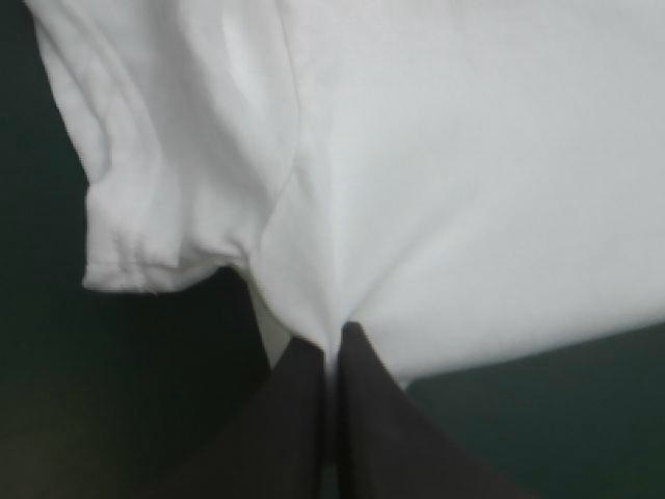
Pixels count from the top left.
Question: At what distance from the camera does pixel 629,462 appear in centimeters?
Answer: 19.0 cm

Question: Estimate the camera's range to the T-shirt located at 468,187. (Unit: centimeters)
Answer: 18.9 cm

Question: Give me the range from the camera to pixel 87,152. (Unit: centimeters)
Answer: 18.3 cm

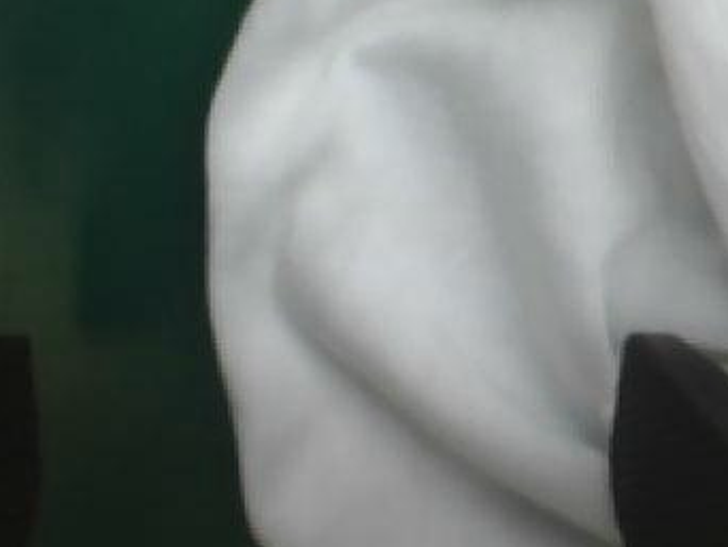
Question: At what distance from the camera does pixel 405,507 appear in centimeters?
Answer: 13.3 cm

Question: Estimate the camera's range to pixel 20,479. (Unit: centimeters)
Answer: 11.6 cm

Question: Give me the range from the camera to the T-shirt located at 501,252. (Unit: centimeters)
Answer: 12.7 cm

